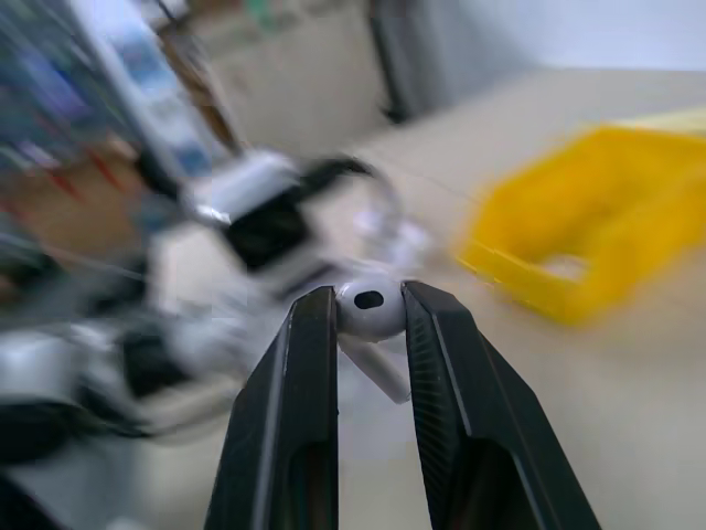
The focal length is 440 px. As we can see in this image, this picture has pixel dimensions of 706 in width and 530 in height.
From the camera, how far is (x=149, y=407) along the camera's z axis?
0.311m

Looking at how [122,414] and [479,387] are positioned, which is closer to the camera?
[479,387]

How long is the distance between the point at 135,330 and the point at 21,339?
0.253ft

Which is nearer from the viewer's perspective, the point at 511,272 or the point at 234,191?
the point at 234,191

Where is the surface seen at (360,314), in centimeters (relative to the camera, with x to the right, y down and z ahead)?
(0.3, 1.1, 9.6)

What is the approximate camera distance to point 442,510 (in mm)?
66

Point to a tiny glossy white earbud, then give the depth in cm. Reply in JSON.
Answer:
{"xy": [371, 310], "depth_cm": 9.6}

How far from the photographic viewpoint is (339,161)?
0.780 ft

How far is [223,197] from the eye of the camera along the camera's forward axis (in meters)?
0.197

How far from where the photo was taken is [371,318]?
0.315ft

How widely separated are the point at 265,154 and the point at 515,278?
218mm

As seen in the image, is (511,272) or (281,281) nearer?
(281,281)

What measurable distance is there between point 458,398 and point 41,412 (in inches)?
11.65

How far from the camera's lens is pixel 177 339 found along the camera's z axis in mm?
297

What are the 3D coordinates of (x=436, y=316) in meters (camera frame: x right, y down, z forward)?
(0.016, 0.009, 0.076)

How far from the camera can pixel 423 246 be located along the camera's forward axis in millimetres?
424

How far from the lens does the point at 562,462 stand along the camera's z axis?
58 mm

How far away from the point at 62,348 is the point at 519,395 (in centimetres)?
32.4
